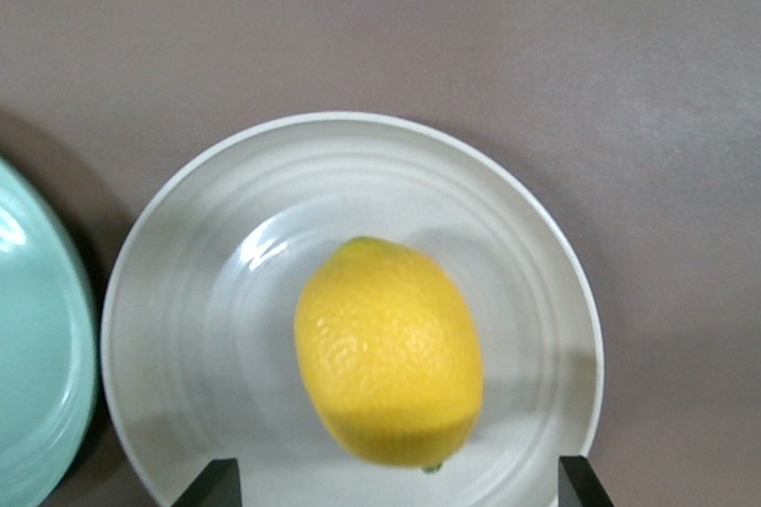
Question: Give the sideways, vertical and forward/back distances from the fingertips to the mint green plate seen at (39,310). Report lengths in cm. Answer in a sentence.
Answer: I'd say 15.9 cm left, 3.3 cm up and 7.2 cm forward.

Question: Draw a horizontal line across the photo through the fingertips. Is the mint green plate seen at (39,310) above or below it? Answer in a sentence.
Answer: In the photo, the mint green plate seen at (39,310) is above the fingertips.

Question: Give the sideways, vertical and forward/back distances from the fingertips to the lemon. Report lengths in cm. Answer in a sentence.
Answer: I'd say 0.4 cm left, 4.1 cm up and 0.1 cm forward.

